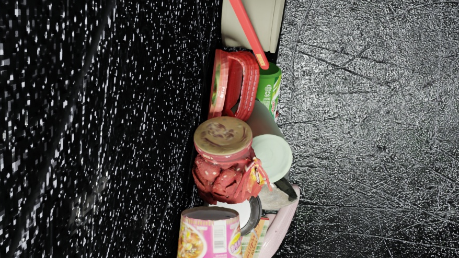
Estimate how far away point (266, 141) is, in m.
0.722
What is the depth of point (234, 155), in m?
0.552
